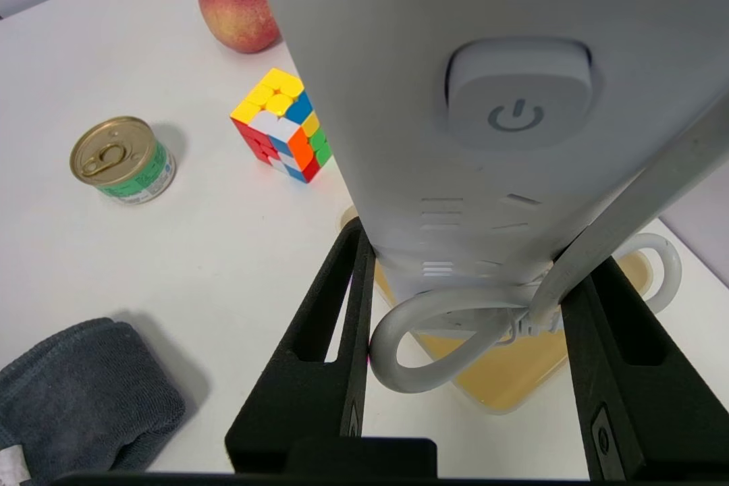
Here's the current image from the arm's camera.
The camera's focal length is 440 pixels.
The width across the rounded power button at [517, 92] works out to 19 mm.
